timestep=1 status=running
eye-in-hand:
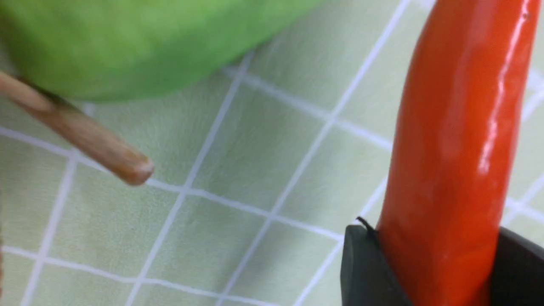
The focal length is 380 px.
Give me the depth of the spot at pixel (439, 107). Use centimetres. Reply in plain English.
The distance between the lens and the spot at pixel (439, 107) is 7.7 cm.
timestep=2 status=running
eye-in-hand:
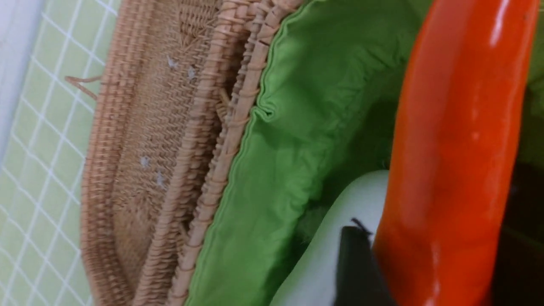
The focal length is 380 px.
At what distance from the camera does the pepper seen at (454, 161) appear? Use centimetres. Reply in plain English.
The camera is separated from the pepper seen at (454, 161) by 8.2 cm.
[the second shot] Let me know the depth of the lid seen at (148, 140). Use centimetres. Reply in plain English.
The lid seen at (148, 140) appears at a camera distance of 28.8 cm.
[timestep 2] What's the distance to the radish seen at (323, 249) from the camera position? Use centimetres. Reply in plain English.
Seen from the camera, the radish seen at (323, 249) lies at a depth of 20.8 cm.
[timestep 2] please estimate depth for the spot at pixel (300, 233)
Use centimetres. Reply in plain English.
The estimated depth of the spot at pixel (300, 233) from the camera is 24.4 cm.
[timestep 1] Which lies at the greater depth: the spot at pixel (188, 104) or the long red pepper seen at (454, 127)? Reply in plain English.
Of the spot at pixel (188, 104) and the long red pepper seen at (454, 127), the more distant from the viewpoint is the spot at pixel (188, 104).
